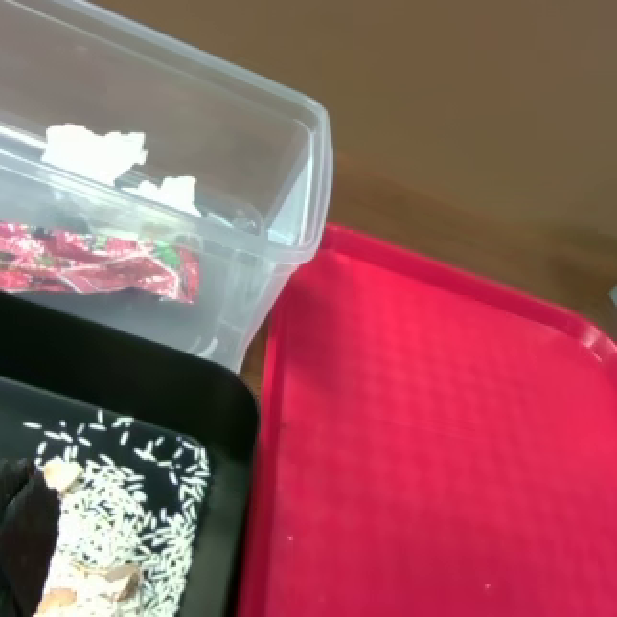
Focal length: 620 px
Going 10 cm along the direction the fingers point: short of the red tray at <464, 443> still?
A: Yes B: No
-> A
Left or right of the claw is the red tray at <464, 443>?
A: right B: left
-> A
